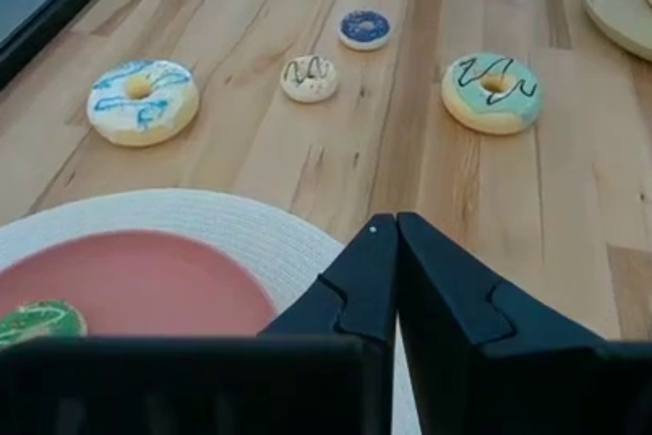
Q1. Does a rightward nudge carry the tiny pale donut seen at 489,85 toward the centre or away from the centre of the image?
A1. away from the centre

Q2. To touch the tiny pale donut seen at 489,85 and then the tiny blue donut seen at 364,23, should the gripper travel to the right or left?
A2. left

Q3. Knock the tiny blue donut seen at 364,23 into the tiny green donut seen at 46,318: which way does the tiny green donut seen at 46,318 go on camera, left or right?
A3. left

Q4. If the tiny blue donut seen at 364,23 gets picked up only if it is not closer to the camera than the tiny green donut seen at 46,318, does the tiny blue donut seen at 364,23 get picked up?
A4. yes

